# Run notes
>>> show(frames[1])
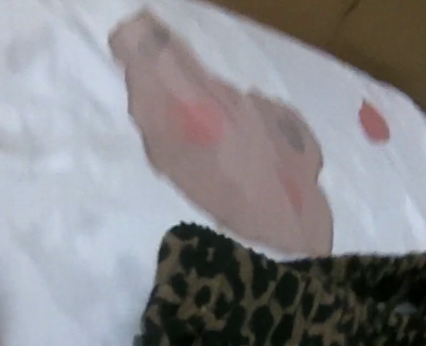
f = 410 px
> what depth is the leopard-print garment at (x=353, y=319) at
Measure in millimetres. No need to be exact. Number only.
208
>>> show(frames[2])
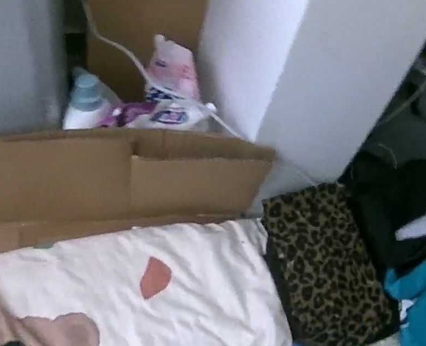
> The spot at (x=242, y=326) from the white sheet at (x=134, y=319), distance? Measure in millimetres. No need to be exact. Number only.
181
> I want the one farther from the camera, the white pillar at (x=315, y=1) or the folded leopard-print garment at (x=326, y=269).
folded leopard-print garment
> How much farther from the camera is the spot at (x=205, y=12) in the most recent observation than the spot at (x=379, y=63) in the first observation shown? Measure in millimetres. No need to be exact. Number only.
300
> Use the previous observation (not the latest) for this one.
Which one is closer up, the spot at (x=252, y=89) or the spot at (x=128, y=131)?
spot at (x=128, y=131)
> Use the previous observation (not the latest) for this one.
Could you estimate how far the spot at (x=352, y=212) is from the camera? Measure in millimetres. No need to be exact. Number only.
306
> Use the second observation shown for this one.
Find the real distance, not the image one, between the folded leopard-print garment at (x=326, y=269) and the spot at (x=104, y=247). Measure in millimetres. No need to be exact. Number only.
388
